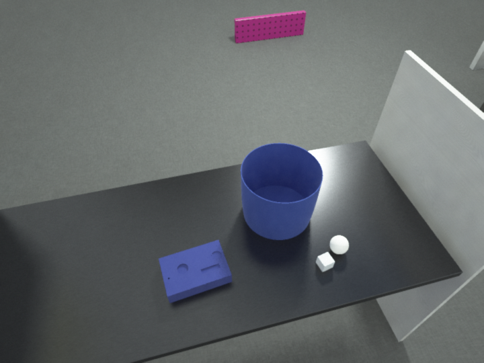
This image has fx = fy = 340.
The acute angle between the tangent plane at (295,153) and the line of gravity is 0 deg.
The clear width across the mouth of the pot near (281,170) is 242 millimeters.
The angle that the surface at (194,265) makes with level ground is 0 deg.
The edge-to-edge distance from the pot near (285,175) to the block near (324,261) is 104 millimeters.
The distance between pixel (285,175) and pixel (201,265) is 436 millimeters.
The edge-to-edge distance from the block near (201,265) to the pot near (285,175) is 119 millimeters.
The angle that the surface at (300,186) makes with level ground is 86 deg.
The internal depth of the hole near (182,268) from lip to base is 6 millimeters.
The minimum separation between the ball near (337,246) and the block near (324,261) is 22 millimeters.
